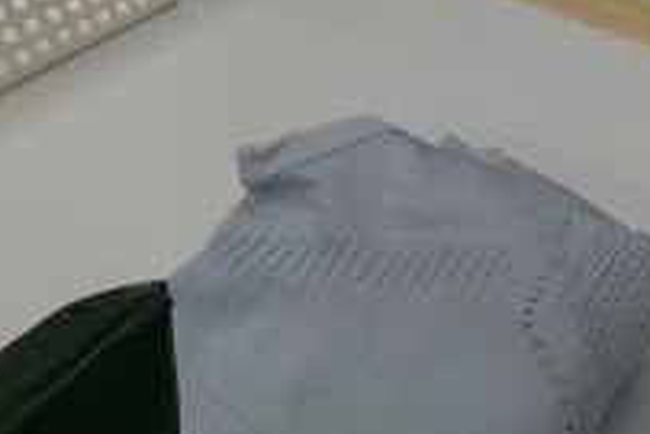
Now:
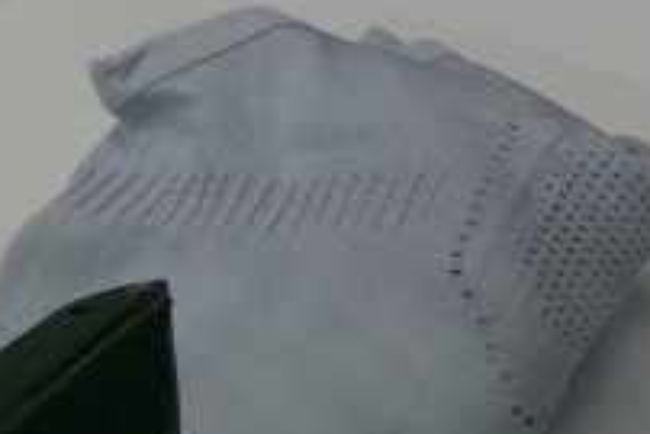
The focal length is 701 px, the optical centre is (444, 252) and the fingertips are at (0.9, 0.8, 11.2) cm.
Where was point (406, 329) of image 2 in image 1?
[487, 365]
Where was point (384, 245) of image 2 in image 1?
[469, 303]
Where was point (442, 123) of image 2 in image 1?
[515, 215]
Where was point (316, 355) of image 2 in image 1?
[415, 382]
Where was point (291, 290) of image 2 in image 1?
[392, 333]
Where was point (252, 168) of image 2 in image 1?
[362, 239]
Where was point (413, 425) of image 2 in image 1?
out of view
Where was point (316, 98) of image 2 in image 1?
[415, 189]
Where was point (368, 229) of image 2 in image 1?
[456, 290]
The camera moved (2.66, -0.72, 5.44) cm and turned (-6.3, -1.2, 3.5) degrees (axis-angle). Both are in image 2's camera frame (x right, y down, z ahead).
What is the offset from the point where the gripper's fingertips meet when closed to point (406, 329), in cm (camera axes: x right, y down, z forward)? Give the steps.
Same point in image 1: (487, 365)
Lens distortion: small
With the camera's turn undone = (487, 365) rotated by (6.3, 1.2, -3.5) degrees = (506, 284)
Disparity in x = 506 - 406 = 100 px
Pixels from centre = 506 - 444 = 62 px
Depth = (focal length * move right - pixels from centre * move ahead) / disparity = (701 * 2.66 - 62 * 5.44) / 100 = (1864.66 - 337.28) / 100 = 1527.38 / 100 = 15.3 cm
Right of the camera = (x - centre x) * depth / focal length = (406 - 444) * 15.3 / 701 = -0.8 cm
Down from the camera = (y - centre y) * depth / focal length = (329 - 252) * 15.3 / 701 = 1.7 cm
From the fingertips = (right, down, depth) - fingertips = (-0.8, 1.7, 15.3) - (0.9, 0.8, 11.2) = (-1.7, 0.9, 4.1) cm
Between the fingers? no
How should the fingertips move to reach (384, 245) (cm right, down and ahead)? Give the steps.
Same point in image 1: (469, 303)
Lens distortion: small
With the camera's turn undone = (469, 303) rotated by (6.3, 1.2, -3.5) degrees = (484, 224)
Disparity in x = 484 - 384 = 100 px
Pixels from centre = 484 - 444 = 40 px
Depth = (focal length * move right - pixels from centre * move ahead) / disparity = (701 * 2.66 - 40 * 5.44) / 100 = (1864.66 - 217.6) / 100 = 1647.06 / 100 = 16.5 cm
Right of the camera = (x - centre x) * depth / focal length = (384 - 444) * 16.5 / 701 = -1.4 cm
Down from the camera = (y - centre y) * depth / focal length = (245 - 252) * 16.5 / 701 = -0.2 cm
From the fingertips = (right, down, depth) - fingertips = (-1.4, -0.2, 16.5) - (0.9, 0.8, 11.2) = (-2.3, -1.0, 5.3) cm
Between the fingers? no
